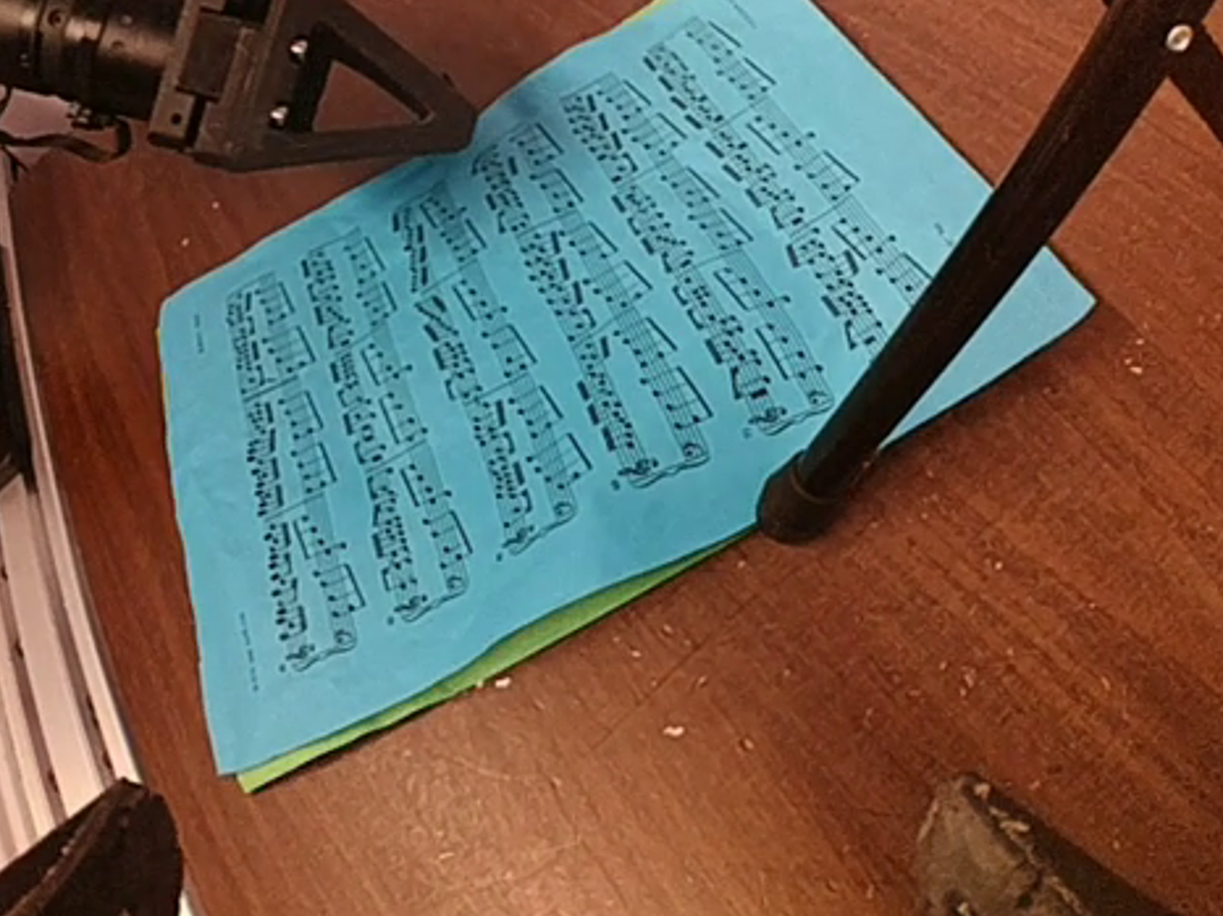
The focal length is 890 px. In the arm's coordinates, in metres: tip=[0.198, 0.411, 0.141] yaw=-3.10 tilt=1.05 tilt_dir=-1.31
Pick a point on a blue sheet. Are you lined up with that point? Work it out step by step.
Blue sheet: pixel (513, 379)
Spot straight below the gripper: (733, 865)
Gap right in the picture ~ -0.054 m
Gap up in the picture ~ 0.150 m
Picture right, in the arm's axes = (cos(yaw), sin(yaw)) = (cos(-3.10), sin(-3.10)) = (-0.999, -0.042)
Picture up, in the arm's axes = (-sin(yaw), cos(yaw)) = (0.042, -0.999)
Move = gap right * picture right + gap up * picture up = -0.054 * (-0.999, -0.042) + 0.150 * (0.042, -0.999) = (0.060, -0.148) m
Goal = tip + move = (0.198, 0.411) + (0.060, -0.148) = (0.258, 0.263) m
Distance to move = sqrt(0.060**2 + (-0.148)**2) = 0.160 m
Lined up (within 0.02 m)? 0.160 >= 0.02, so no
